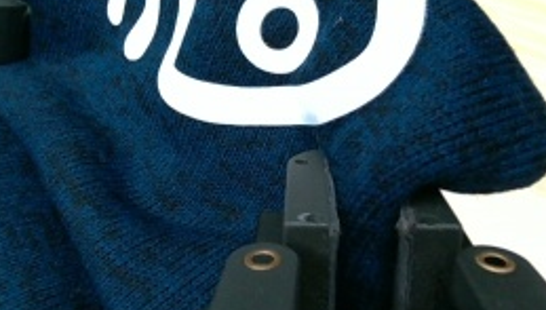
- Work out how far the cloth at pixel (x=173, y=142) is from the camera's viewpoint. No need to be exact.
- It's about 122 mm away.
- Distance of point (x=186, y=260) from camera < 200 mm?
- yep
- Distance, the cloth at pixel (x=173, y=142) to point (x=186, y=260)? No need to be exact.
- Somewhere around 35 mm.
